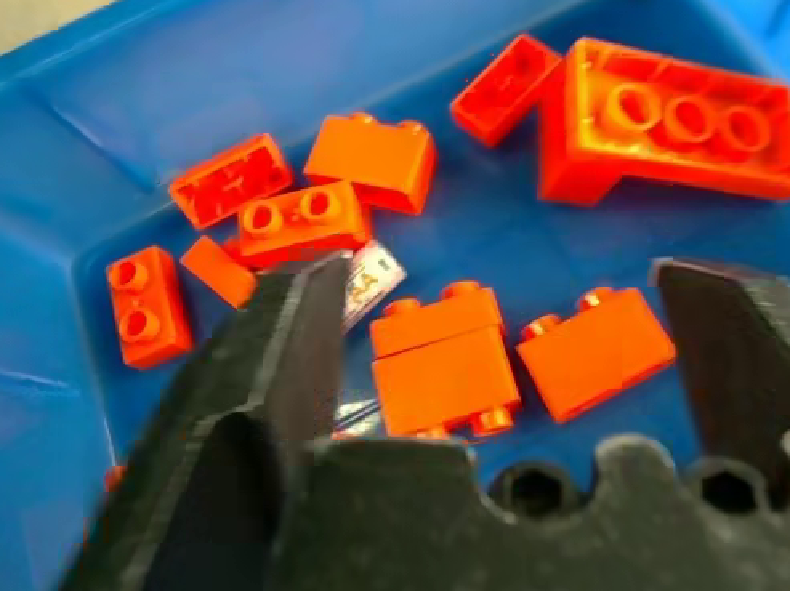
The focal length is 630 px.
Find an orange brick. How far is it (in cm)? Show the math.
Position in the image: (153, 325)
Edges: (134, 254), (161, 363)
Span in the image = sqrt((161 - 134)^2 + (363 - 254)^2) = 112 px
Physical span: about 3.2 cm
Depth = focal length * physical span / span in the image = 630 * 3.2 / 112 = 18.0 cm
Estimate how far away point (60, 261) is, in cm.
18.7
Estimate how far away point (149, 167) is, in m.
0.179
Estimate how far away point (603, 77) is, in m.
0.157
